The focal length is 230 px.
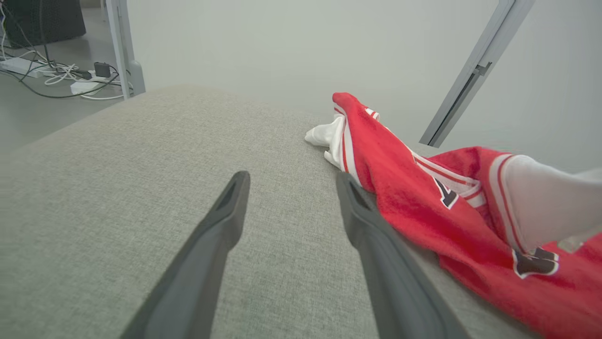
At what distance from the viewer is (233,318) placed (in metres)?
0.140

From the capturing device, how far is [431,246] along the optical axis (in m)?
0.182

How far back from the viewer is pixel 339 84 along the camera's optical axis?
26.00 inches

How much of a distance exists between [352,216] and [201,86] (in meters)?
0.426

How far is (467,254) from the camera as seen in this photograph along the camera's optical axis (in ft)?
0.617

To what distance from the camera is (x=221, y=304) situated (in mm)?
144

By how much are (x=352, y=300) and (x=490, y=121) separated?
27.94 inches

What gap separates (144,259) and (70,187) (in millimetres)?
106

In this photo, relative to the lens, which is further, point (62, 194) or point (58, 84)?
point (58, 84)

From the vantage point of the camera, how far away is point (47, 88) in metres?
1.022

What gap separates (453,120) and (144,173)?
2.427 ft

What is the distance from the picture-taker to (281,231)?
18.9cm

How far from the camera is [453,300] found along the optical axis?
17.0cm

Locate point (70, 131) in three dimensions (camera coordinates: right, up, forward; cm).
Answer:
(-26.7, 3.8, 25.4)

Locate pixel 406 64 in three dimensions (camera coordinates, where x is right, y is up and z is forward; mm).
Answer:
(276, 259, 597)

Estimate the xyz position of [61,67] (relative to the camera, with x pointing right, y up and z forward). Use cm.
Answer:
(-127.7, 51.2, 115.0)

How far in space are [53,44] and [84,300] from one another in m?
2.048

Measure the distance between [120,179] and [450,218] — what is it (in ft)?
0.954

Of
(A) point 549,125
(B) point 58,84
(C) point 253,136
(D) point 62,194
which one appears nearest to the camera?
(D) point 62,194

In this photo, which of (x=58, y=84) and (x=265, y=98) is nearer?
(x=265, y=98)

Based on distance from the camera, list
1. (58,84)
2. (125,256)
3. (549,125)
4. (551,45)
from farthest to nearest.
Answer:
(58,84) → (549,125) → (551,45) → (125,256)

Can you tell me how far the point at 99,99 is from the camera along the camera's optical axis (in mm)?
1023

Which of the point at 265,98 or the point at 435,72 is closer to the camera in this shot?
the point at 435,72
